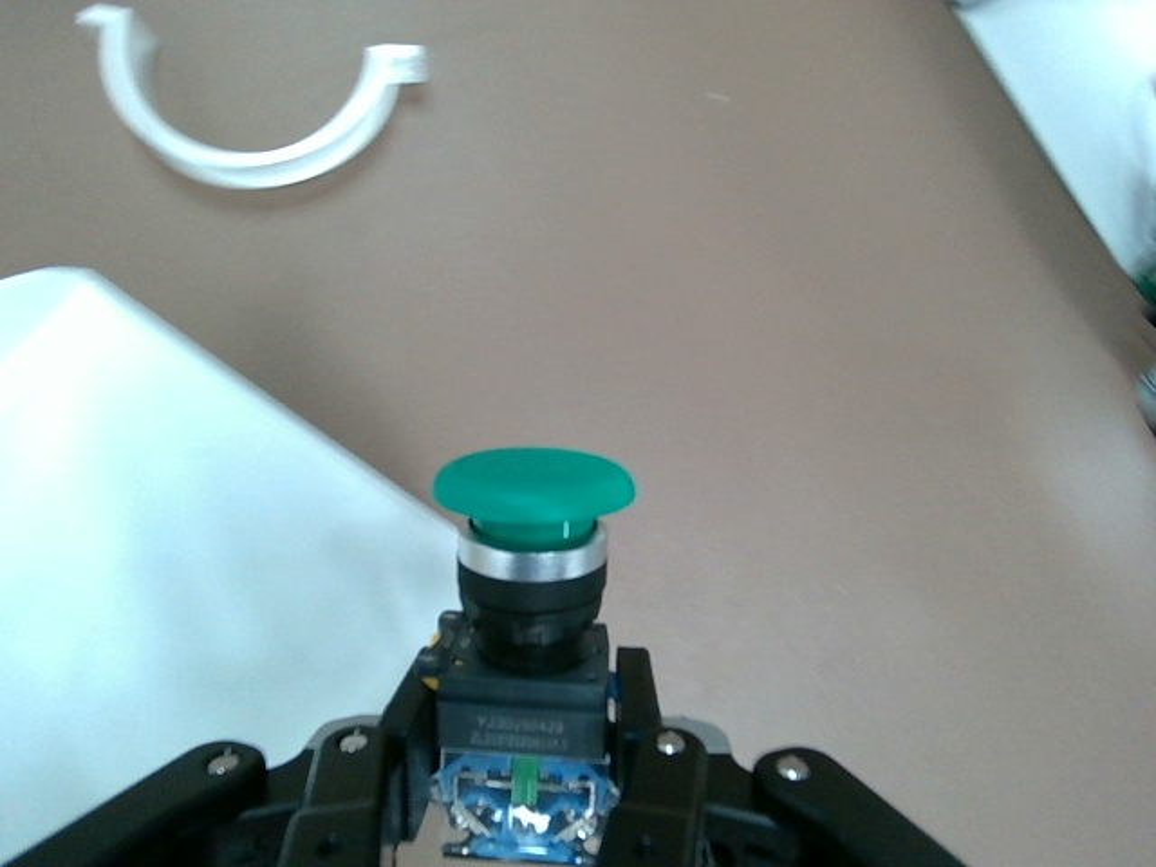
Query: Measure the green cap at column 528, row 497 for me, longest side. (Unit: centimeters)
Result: Approximately 4 cm
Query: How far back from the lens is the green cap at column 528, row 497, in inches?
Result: Approximately 5 in
